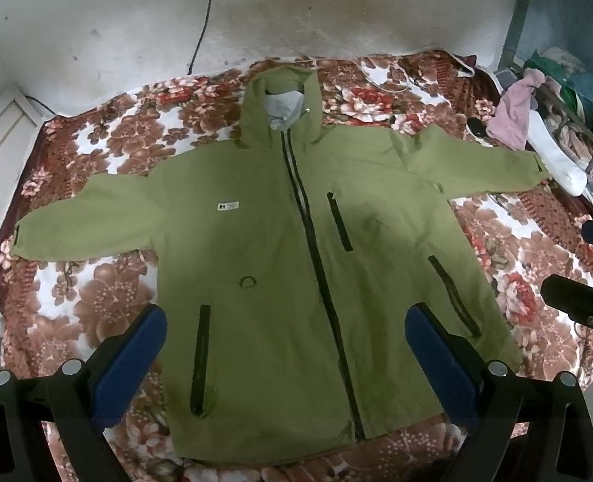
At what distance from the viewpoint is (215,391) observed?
42.0cm

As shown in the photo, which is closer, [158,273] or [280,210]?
[158,273]

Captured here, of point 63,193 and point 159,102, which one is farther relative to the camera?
point 159,102

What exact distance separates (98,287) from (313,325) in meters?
0.461

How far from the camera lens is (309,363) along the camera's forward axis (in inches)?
17.85

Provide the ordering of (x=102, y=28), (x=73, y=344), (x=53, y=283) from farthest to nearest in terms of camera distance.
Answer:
1. (x=102, y=28)
2. (x=53, y=283)
3. (x=73, y=344)

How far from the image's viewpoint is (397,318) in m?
0.490

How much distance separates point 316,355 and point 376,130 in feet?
2.045

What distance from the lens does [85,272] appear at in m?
0.544

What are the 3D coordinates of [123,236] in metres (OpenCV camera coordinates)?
(-0.391, -0.007, 0.584)

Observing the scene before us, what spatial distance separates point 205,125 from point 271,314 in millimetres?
621

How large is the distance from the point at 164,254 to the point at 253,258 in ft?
0.615

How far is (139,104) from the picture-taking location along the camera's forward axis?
0.847m

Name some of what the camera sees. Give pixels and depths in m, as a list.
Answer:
- wall (100, 17): 0.611 m
- bed (100, 293): 0.519 m
- jacket (281, 273): 0.550 m

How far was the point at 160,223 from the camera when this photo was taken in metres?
0.601

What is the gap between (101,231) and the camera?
590 mm

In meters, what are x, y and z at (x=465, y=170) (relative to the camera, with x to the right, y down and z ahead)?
(0.473, -0.191, 0.703)

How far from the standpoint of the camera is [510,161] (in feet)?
2.429
